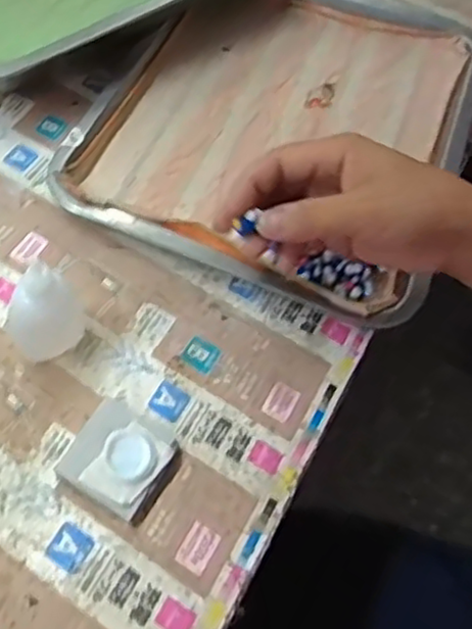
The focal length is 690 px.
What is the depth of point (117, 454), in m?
0.376
